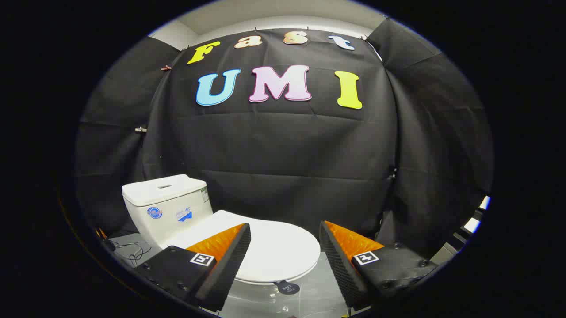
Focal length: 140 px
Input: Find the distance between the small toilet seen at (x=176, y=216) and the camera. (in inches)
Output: From the lens, the small toilet seen at (x=176, y=216) is about 11.7 inches away.
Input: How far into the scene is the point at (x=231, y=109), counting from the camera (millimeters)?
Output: The point at (x=231, y=109) sits 722 millimeters from the camera.
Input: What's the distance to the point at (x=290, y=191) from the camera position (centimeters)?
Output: The camera is separated from the point at (x=290, y=191) by 74.6 centimeters.
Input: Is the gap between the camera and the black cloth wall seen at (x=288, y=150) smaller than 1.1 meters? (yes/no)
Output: Yes.
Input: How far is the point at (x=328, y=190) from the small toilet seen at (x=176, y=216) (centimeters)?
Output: Straight-line distance, the point at (x=328, y=190) to the small toilet seen at (x=176, y=216): 69.4 centimeters.
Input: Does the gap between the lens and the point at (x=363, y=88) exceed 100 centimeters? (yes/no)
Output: No.
